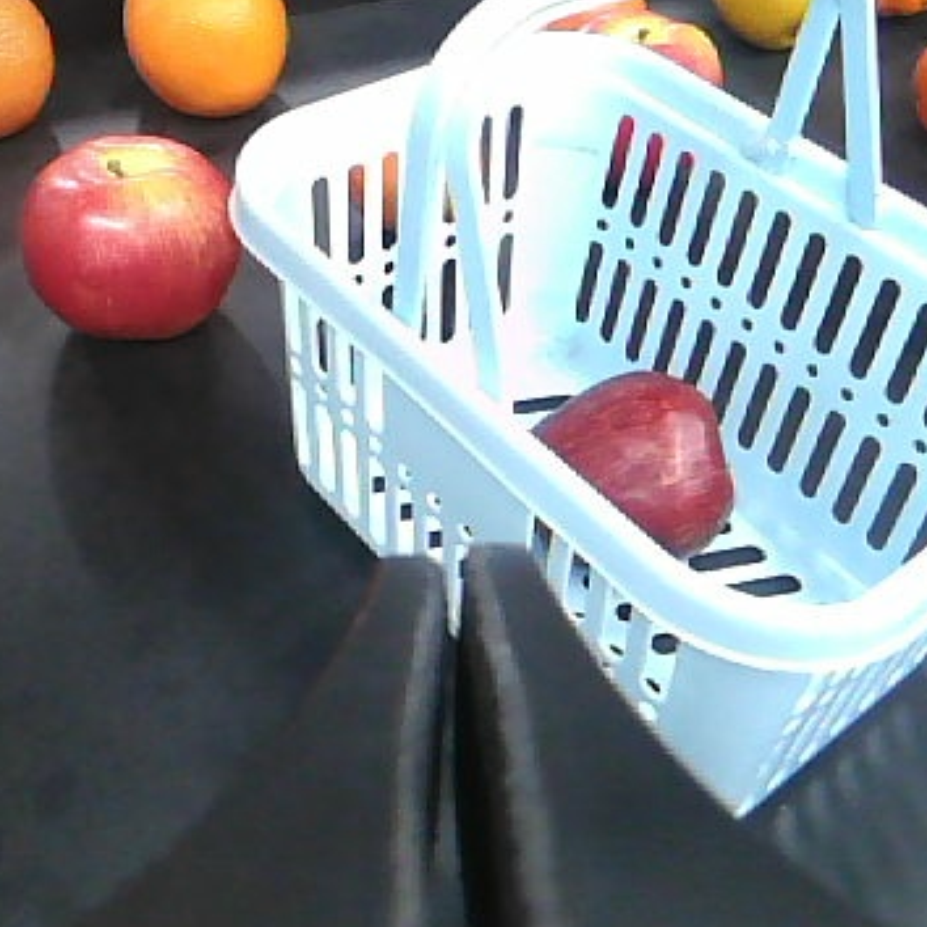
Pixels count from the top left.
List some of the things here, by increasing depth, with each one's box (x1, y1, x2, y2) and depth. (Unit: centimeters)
- red apple: [534, 372, 736, 558]; 46.6 cm
- red apple: [21, 134, 241, 340]; 54.2 cm
- red apple: [584, 10, 723, 86]; 68.1 cm

